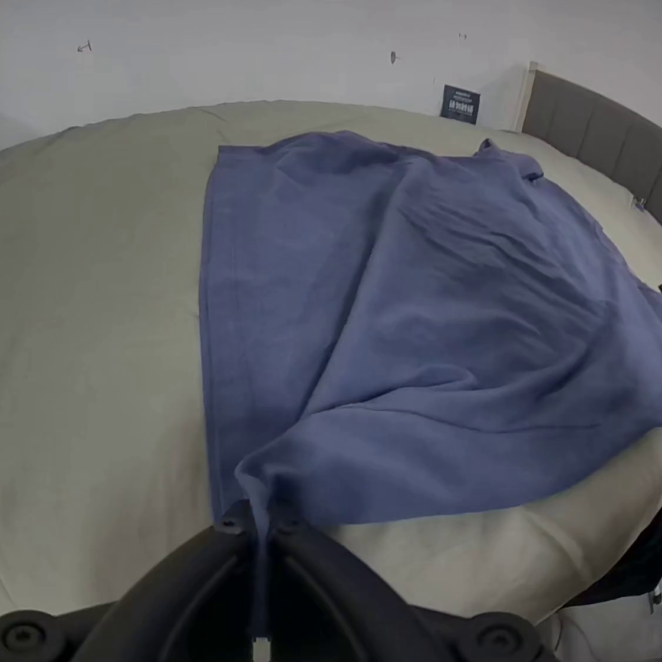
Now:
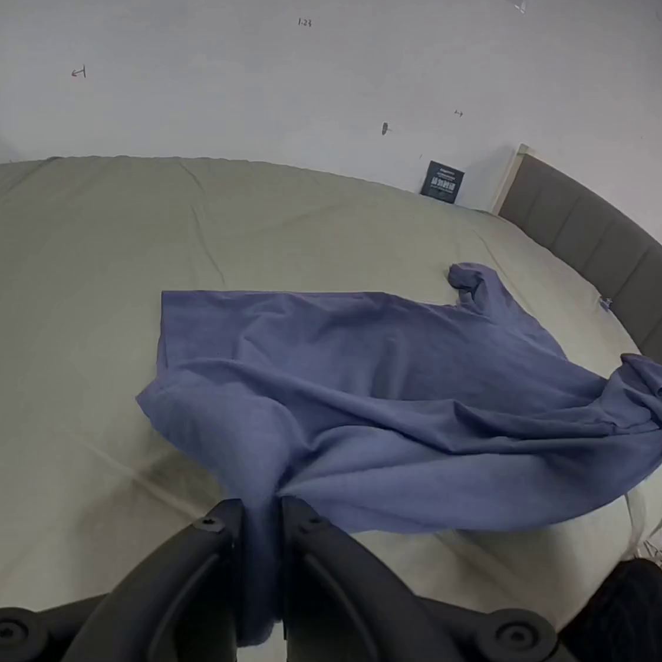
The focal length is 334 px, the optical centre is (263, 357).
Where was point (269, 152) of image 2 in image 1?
[283, 94]
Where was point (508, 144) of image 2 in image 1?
[518, 62]
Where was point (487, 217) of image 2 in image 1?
[511, 135]
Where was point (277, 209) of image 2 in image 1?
[300, 125]
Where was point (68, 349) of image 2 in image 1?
[101, 235]
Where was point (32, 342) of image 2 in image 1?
[64, 239]
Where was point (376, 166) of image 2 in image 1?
[392, 95]
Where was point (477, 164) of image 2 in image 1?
[491, 85]
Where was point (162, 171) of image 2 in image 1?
[180, 116]
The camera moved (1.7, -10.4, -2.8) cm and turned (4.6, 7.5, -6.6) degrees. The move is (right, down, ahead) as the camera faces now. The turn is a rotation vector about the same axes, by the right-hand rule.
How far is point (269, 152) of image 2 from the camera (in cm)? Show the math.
Match in image 1: (283, 94)
Lens distortion: too large to triangulate
Estimated depth: about 95.8 cm
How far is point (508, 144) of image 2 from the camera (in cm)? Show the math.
Match in image 1: (518, 62)
Lens distortion: too large to triangulate
Estimated depth: about 94.2 cm
